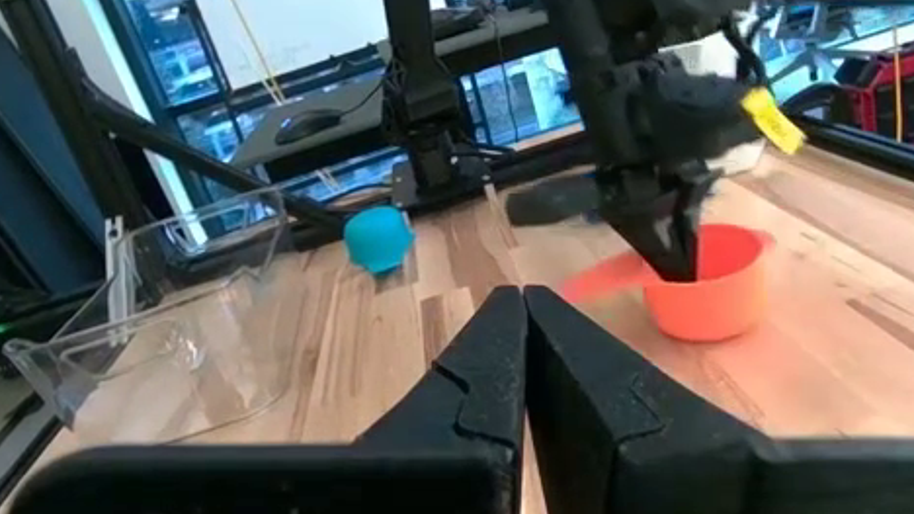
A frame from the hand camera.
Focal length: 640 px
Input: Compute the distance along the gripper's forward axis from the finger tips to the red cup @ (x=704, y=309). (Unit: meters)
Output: 0.239 meters
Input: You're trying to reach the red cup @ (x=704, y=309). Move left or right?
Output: right
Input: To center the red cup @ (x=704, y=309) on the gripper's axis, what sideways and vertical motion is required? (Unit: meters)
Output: right by 0.133 meters; down by 0.137 meters
